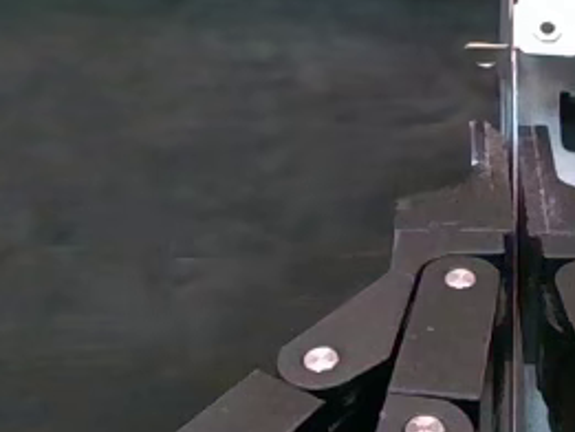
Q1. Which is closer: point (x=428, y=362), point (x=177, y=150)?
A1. Point (x=428, y=362).

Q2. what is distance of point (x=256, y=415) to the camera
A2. 97 mm.

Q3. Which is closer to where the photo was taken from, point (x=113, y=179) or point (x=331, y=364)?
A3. Point (x=331, y=364).

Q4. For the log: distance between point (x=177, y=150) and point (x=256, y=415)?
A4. 96 mm.

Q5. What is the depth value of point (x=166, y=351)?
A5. 176 mm.

